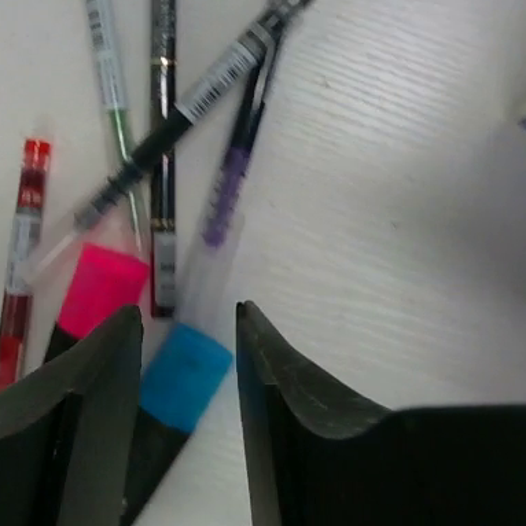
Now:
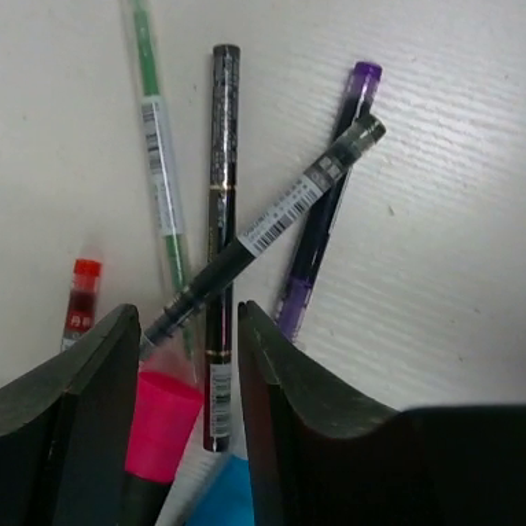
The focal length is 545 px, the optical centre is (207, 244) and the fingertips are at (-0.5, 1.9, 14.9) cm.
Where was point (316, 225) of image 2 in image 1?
[251, 94]
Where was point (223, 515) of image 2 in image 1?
[173, 379]
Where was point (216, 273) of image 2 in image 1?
[157, 141]
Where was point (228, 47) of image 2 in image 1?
out of view
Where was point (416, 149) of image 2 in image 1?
[349, 22]
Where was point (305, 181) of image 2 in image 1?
[238, 48]
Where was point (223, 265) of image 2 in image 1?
[163, 133]
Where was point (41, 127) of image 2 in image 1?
out of view
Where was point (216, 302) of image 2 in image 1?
[158, 169]
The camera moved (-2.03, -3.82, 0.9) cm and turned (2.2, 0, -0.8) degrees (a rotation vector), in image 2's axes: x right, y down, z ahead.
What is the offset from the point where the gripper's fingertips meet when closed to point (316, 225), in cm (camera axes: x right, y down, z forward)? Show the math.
Same point in image 1: (251, 94)
Lens distortion: small
Corrected for the turn = (251, 94) rotated by (-2.2, 0, 0.8) degrees = (252, 117)
Parallax in y = 117 - 225 = -108 px
Pixels from centre = 117 - 244 = -127 px
Depth = (focal length × move down - pixels from centre × move ahead) / parallax = (545 × (-3.82) - (-127) × 0.9) / (-108) = (-2081.9 - (-114.3)) / (-108) = -1967.6 / (-108) = 18.2 cm
Right of the camera = (x - centre x) × depth / focal length = (316 - 207) × 18.2 / 545 = 3.6 cm
Down from the camera = (y - centre y) × depth / focal length = (225 - 244) × 18.2 / 545 = -0.6 cm
From the fingertips = (right, down, depth) - fingertips = (3.6, -0.6, 18.2) - (-0.5, 1.9, 14.9) = (4.1, -2.5, 3.3) cm
Is that point where the fingertips would close? no
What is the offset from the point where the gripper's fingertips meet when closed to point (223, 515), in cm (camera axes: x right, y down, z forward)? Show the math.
Same point in image 1: (173, 379)
Lens distortion: small
Corrected for the turn = (173, 379) rotated by (-2.2, 0, 0.8) degrees = (171, 401)
Parallax in y = 401 - 515 = -114 px
Pixels from centre = 401 - 244 = 157 px
Depth = (focal length × move down - pixels from centre × move ahead) / parallax = (545 × (-3.82) - 157 × 0.9) / (-114) = (-2081.9 - 141.3) / (-114) = -2223.2 / (-114) = 19.5 cm
Right of the camera = (x - centre x) × depth / focal length = (223 - 207) × 19.5 / 545 = 0.6 cm
Down from the camera = (y - centre y) × depth / focal length = (515 - 244) × 19.5 / 545 = 9.7 cm
From the fingertips = (right, down, depth) - fingertips = (0.6, 9.7, 19.5) - (-0.5, 1.9, 14.9) = (1.1, 7.8, 4.6) cm
Is that point where the fingertips would close? no
